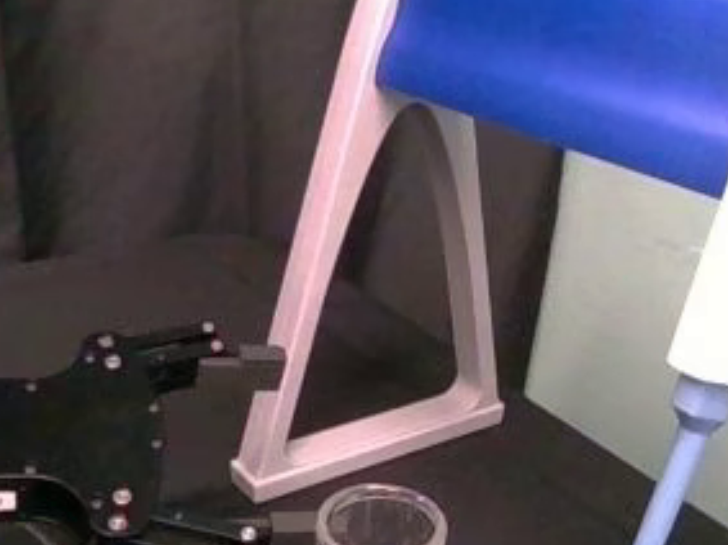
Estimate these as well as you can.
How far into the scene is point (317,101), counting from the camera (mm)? I'd estimate 856mm.
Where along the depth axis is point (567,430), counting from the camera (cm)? 60.1cm or so.
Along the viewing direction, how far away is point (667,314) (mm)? I'd say 906mm.
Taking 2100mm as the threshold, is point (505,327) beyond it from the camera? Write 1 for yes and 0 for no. 0
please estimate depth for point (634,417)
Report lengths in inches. Maybe 38.0in.
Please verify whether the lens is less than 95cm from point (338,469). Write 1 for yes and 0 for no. 1
